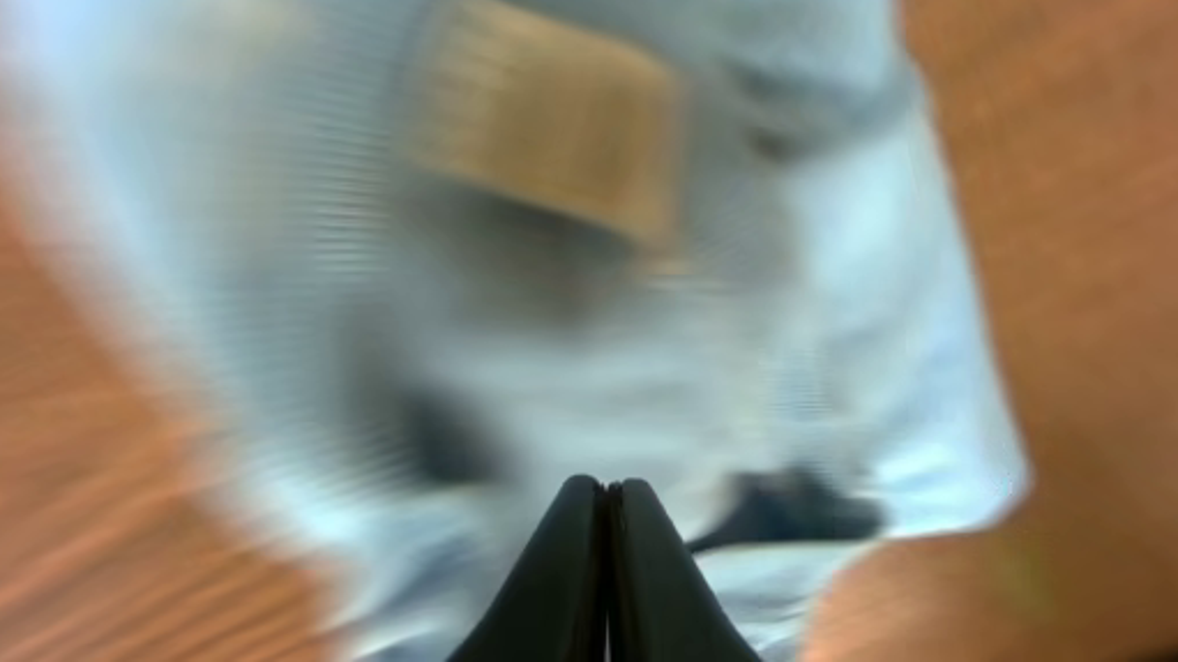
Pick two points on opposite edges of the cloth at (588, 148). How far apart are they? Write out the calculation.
True size ~ 19.8 cm
Opposite edges: (65, 275), (913, 71)
Apparent size = sqrt((913 - 65)**2 + (275 - 71)**2) = 872 px
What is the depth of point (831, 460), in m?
0.198
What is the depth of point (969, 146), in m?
0.170
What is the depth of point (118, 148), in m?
0.162
